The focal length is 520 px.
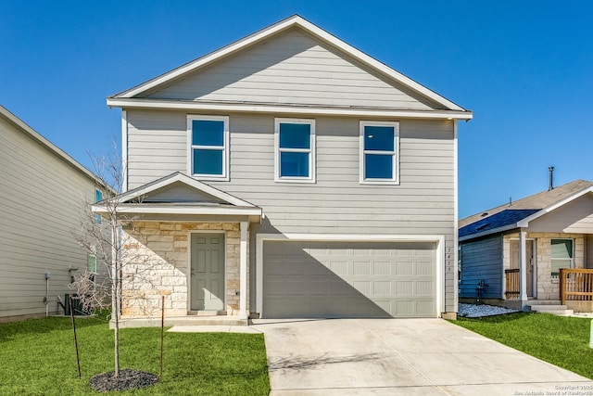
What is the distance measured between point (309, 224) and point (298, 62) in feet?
13.6

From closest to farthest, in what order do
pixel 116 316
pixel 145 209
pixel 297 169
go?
1. pixel 116 316
2. pixel 145 209
3. pixel 297 169

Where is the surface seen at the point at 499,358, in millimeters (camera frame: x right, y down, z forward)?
(3449, 2719, 8781)

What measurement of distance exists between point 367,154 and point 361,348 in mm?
5456

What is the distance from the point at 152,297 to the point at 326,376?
5638mm

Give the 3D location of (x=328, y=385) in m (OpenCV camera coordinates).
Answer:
(0.44, 2.59, 7.17)

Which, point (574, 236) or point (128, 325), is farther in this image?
point (574, 236)

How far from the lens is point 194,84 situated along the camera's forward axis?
42.2 ft

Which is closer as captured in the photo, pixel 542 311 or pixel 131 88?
pixel 131 88

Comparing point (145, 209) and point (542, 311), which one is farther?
point (542, 311)

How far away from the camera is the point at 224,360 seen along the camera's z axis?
8055 mm

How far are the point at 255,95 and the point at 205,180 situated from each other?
2465mm

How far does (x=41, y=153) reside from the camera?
15320 mm

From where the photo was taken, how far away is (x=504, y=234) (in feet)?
53.3

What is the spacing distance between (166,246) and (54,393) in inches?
224

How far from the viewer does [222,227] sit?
12.2 meters

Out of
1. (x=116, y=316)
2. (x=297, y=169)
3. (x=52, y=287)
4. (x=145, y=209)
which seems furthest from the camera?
(x=52, y=287)

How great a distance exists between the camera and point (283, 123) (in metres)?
13.0

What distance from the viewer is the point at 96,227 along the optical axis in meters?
7.55

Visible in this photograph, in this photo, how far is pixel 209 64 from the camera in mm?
12867

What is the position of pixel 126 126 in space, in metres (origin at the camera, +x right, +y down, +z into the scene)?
(-4.10, -1.72, 12.50)

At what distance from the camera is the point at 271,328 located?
11156 millimetres

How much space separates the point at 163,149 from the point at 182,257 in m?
2.67
